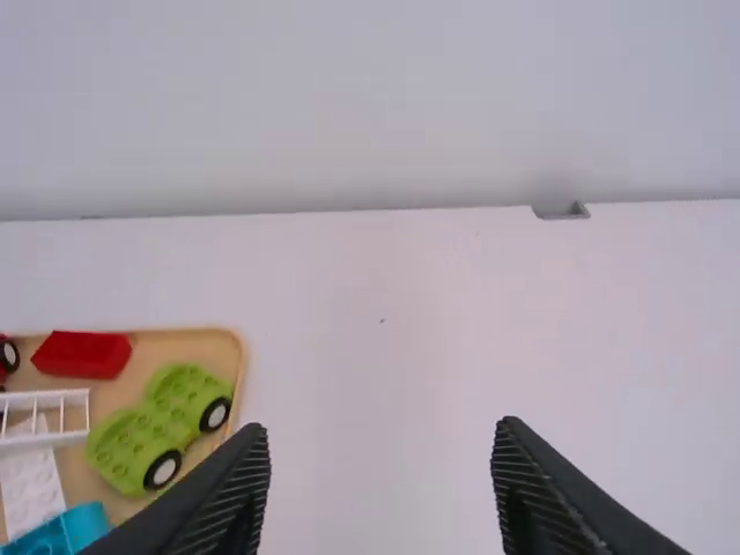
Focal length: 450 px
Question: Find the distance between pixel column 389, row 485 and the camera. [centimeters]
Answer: 31.0 cm

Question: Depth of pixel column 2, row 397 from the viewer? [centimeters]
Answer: 32.0 cm

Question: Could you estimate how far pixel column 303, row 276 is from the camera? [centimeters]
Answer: 46.4 cm

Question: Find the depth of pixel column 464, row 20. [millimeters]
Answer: 437 mm

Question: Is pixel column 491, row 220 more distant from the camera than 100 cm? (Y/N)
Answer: N

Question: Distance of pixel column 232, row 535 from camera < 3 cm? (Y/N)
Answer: N

